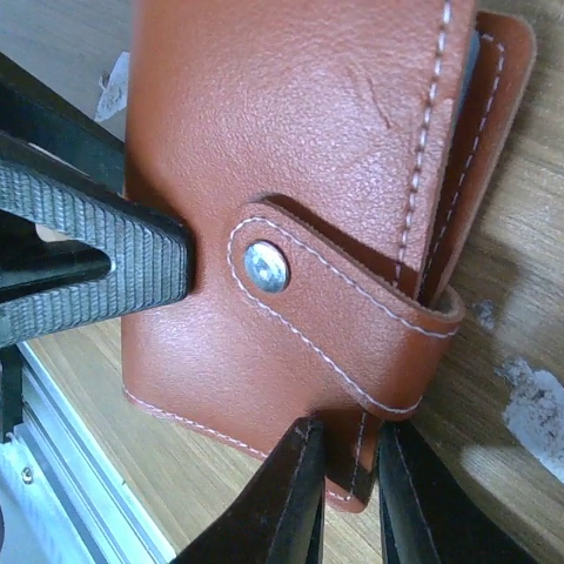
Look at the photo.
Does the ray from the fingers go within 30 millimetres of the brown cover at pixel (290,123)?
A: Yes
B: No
B: No
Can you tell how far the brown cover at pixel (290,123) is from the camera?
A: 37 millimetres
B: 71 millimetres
B: 71 millimetres
